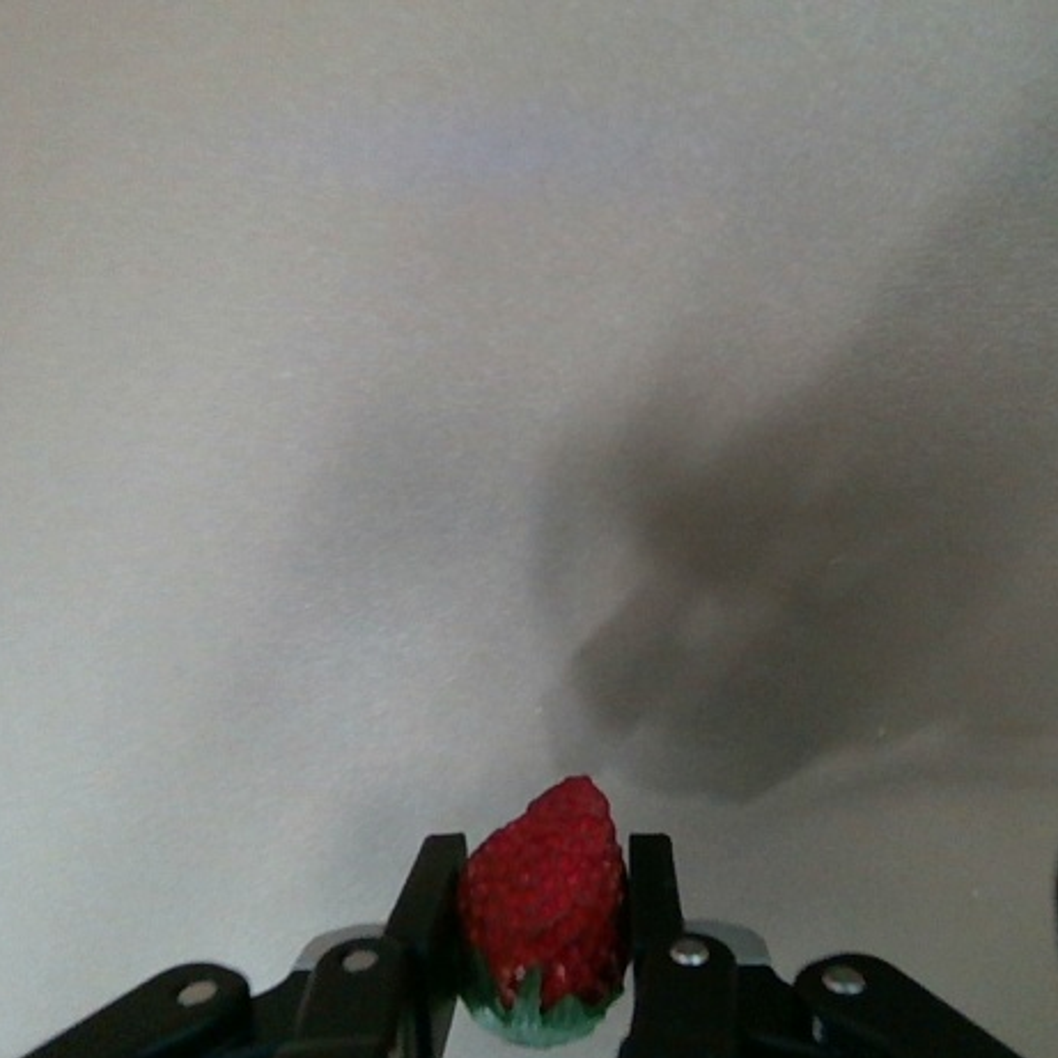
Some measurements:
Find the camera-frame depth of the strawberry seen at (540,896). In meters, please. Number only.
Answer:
0.133
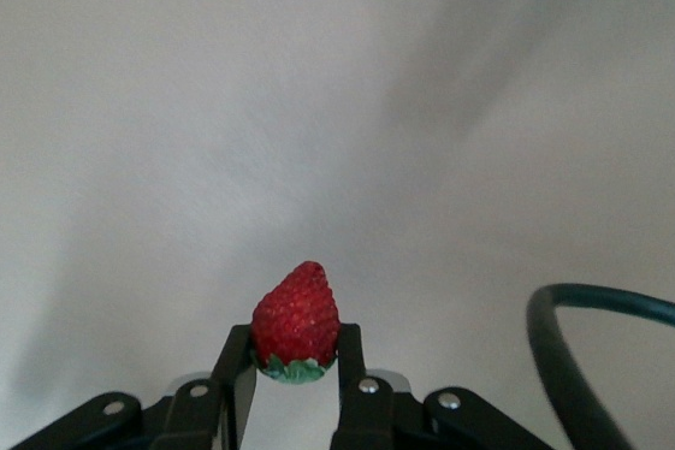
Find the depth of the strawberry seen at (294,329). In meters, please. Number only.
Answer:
0.139
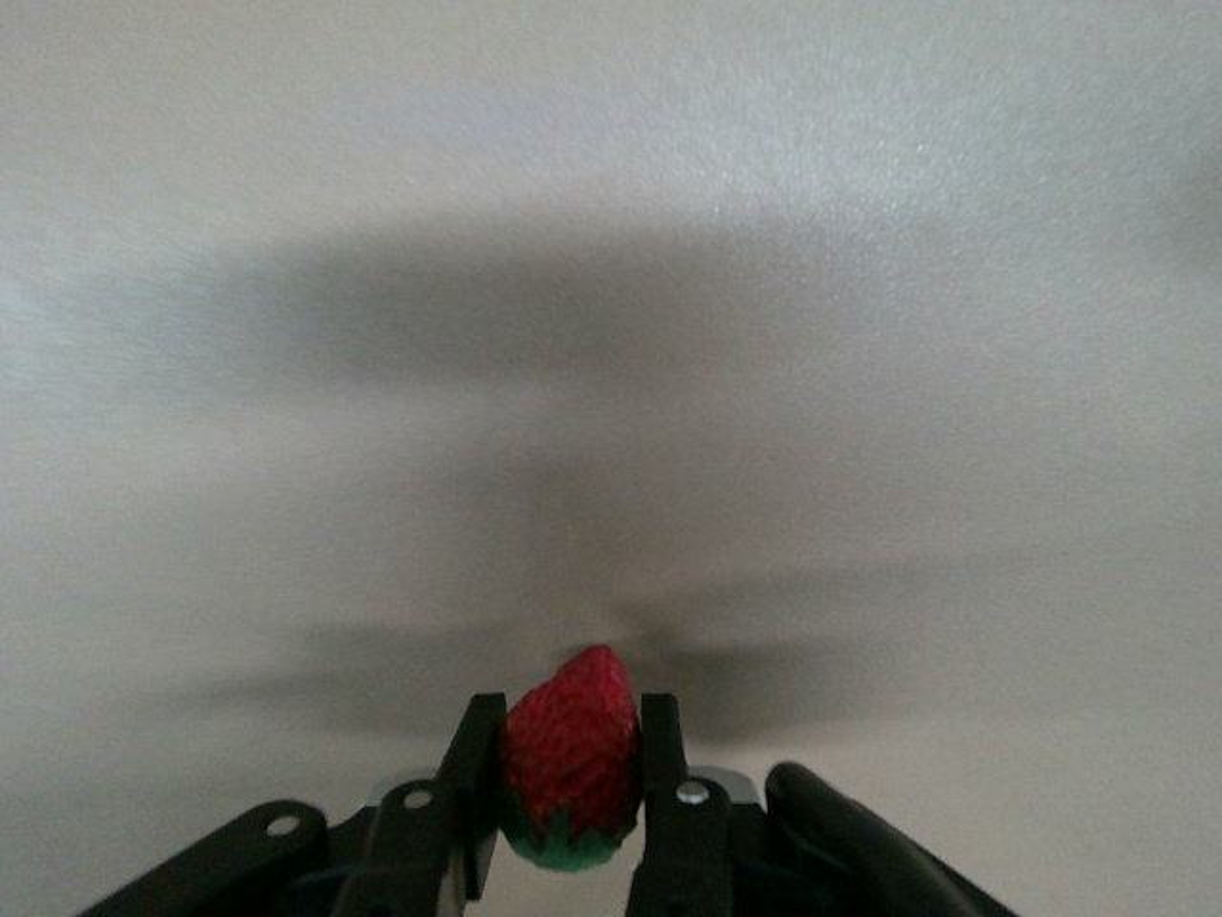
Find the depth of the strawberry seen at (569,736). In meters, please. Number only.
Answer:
0.138
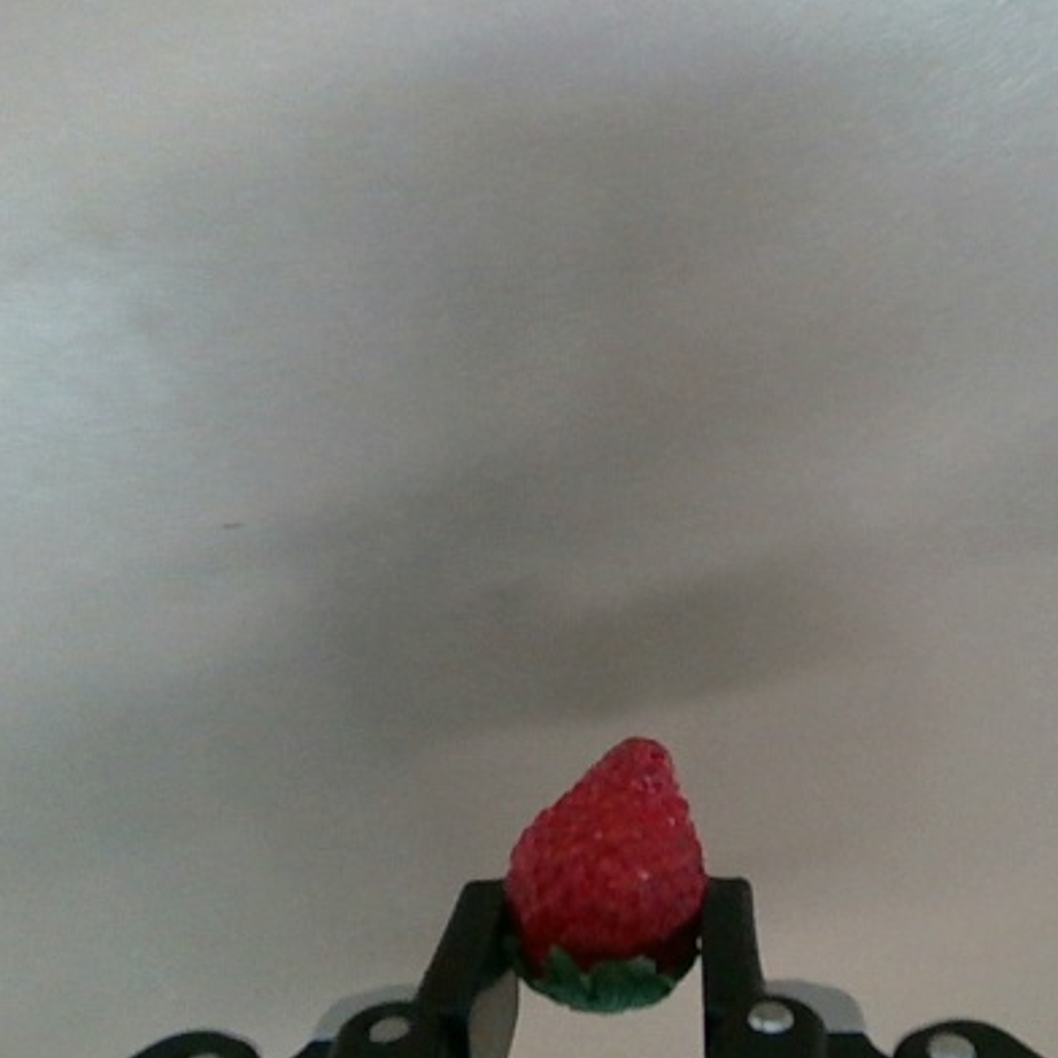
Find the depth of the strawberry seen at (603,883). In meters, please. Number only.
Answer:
0.141
